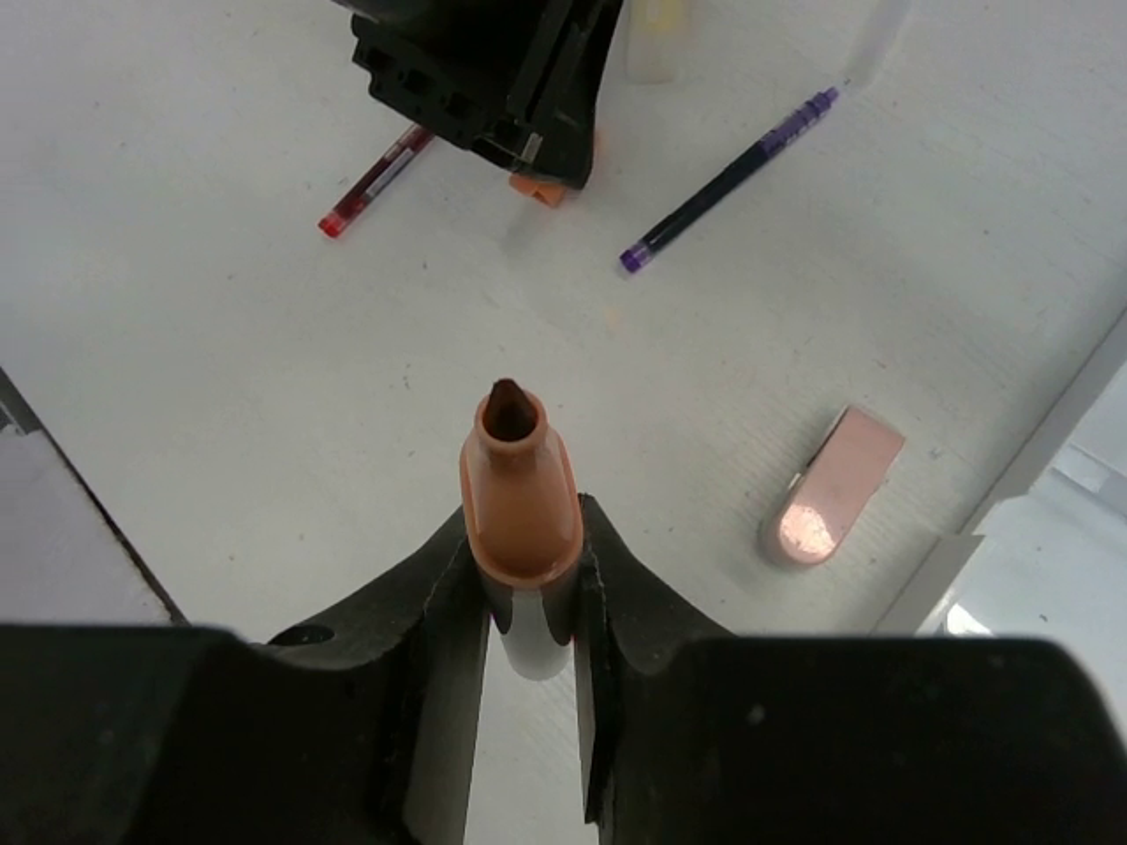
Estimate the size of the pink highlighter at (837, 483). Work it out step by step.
Actual span ≈ 6.2 cm
Edge pixels: (782, 562), (880, 422)
Span in pixels = √((880 − 782)² + (562 − 422)²) = 171 px
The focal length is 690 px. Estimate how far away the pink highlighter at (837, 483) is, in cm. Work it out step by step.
Distance = focal length × actual span / span in pixels = 690 × 6.2 / 171 = 25.0 cm
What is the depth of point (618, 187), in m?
0.311
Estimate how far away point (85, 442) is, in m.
0.355
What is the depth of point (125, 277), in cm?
36.6
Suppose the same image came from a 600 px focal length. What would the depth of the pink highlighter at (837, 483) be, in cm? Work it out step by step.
Distance = focal length × actual span / span in pixels = 600 × 6.2 / 171 = 21.8 cm
